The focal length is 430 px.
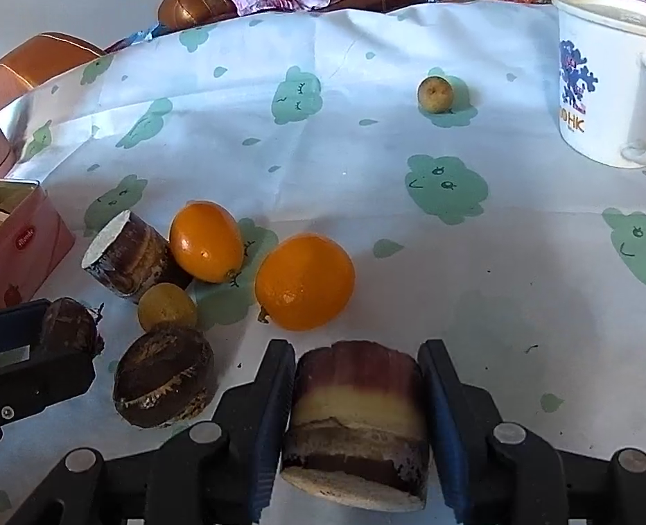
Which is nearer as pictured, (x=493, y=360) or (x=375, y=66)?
(x=493, y=360)

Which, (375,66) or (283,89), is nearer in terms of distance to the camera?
(375,66)

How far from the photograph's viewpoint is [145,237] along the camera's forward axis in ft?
0.61

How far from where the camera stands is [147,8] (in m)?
2.22

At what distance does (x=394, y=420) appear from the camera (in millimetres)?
90

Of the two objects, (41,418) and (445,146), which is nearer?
(41,418)

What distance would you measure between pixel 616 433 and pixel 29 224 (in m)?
0.31

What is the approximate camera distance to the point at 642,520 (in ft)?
0.15

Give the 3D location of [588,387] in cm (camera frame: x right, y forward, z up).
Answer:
(9.6, 12.9, -4.7)

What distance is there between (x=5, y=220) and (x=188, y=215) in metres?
0.13

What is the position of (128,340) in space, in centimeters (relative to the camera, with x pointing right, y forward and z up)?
(-9.2, 18.4, -3.7)

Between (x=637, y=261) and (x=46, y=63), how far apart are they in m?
1.55

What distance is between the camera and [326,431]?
0.09 m

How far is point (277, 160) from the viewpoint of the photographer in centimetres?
27.2

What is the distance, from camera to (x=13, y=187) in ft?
0.81

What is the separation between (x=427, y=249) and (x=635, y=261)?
104 mm

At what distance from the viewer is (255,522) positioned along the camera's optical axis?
0.229 ft

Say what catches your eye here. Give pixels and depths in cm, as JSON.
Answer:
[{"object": "small lone fruit", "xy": [435, 92], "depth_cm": 28.0}, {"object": "purple-and-yellow cut chunk", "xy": [359, 417], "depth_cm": 9.0}, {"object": "white mug", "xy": [619, 91], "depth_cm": 18.0}]
